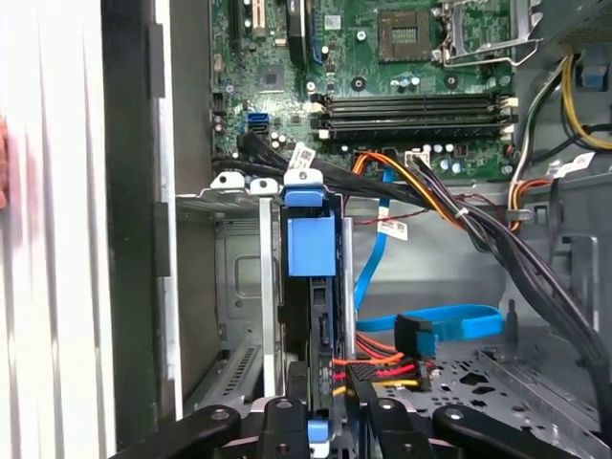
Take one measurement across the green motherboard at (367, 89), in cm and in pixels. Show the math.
True size ≈ 24.4 cm
Opposite edges: (213, 89), (512, 89)
Size in pixels = 512 − 213 = 299 px
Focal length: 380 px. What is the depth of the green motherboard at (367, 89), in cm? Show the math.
Depth = focal length × true size ÷ size in pixels = 380 × 24.4 ÷ 299 = 31.0 cm
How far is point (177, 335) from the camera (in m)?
0.163
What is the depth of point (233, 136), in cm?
31.1
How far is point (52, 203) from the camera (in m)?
0.337
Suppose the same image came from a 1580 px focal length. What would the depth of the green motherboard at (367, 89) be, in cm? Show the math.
Depth = focal length × true size ÷ size in pixels = 1580 × 24.4 ÷ 299 = 128.9 cm
